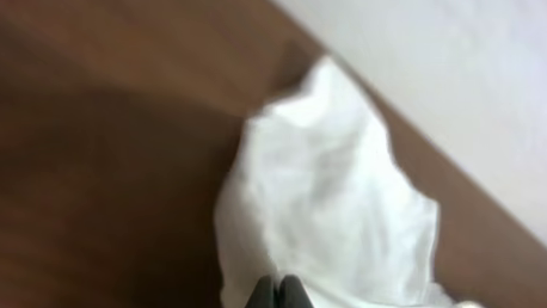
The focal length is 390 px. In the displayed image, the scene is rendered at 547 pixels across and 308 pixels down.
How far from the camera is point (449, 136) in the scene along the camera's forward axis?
0.40 metres

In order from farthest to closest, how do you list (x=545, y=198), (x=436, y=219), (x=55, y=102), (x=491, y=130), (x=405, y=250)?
(x=545, y=198) > (x=491, y=130) > (x=436, y=219) > (x=405, y=250) > (x=55, y=102)

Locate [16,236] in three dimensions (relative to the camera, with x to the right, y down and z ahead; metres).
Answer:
(-0.086, 0.028, 0.131)

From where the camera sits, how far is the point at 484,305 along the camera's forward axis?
13.35 inches

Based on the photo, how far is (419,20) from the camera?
303 millimetres

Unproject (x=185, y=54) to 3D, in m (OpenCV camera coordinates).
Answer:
(-0.048, -0.054, 0.212)

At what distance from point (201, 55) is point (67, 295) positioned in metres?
0.14

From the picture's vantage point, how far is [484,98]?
359mm

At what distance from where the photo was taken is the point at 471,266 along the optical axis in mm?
350

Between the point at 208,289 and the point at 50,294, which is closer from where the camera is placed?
the point at 50,294

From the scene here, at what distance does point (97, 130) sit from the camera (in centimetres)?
16.3

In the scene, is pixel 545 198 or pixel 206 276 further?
pixel 545 198

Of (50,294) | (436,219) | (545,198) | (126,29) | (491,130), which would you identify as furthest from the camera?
(545,198)

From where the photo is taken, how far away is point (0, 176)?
13.4 cm

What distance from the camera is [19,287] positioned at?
0.413 ft

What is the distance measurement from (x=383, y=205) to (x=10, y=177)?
228mm

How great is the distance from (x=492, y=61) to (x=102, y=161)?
0.32m

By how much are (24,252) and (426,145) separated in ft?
1.14

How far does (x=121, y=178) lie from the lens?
16.2 centimetres

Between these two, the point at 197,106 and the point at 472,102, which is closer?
the point at 197,106

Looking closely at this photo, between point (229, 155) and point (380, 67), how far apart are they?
198mm

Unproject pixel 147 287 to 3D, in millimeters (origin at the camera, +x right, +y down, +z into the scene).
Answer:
(-49, 52, 152)
